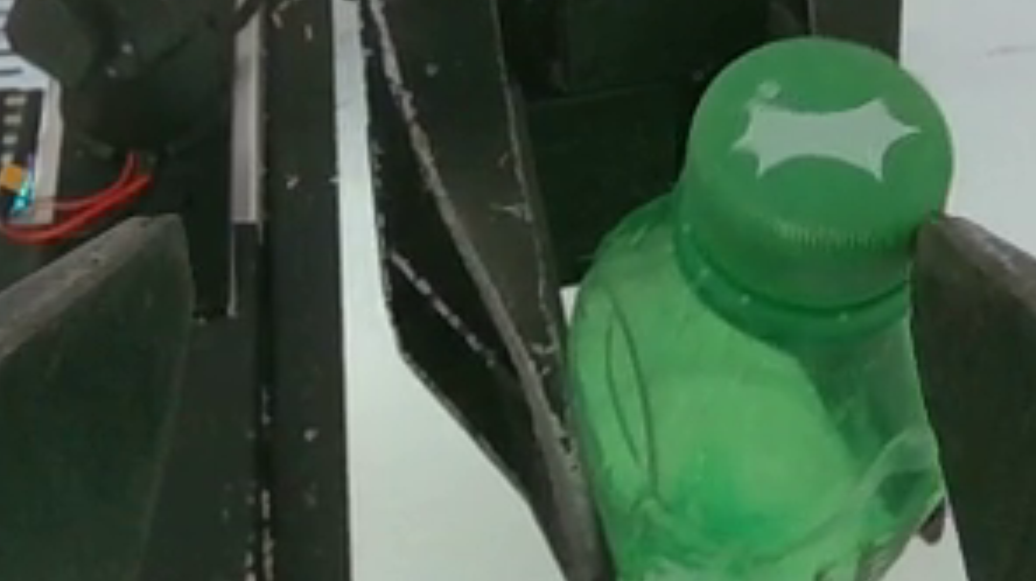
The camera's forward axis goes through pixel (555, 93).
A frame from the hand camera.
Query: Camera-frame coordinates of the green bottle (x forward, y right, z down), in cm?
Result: (17.3, 2.4, 3.8)
